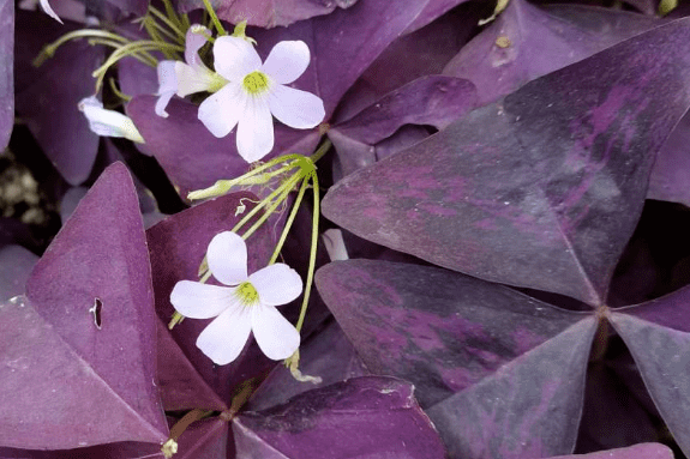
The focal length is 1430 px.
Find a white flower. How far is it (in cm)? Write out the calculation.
Pixel: (240, 303)
Edges: (208, 263), (292, 354)
Span in pixels = √((292 - 208)² + (354 - 263)²) = 124 px
True span ≈ 1.8 cm
Depth = focal length · true span / span in pixels = 1430 · 1.8 / 124 = 20.8 cm
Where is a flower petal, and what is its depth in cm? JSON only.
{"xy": [255, 128], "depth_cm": 21.3}
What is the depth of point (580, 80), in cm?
20.8
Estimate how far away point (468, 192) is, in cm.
21.3
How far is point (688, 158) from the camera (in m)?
0.219
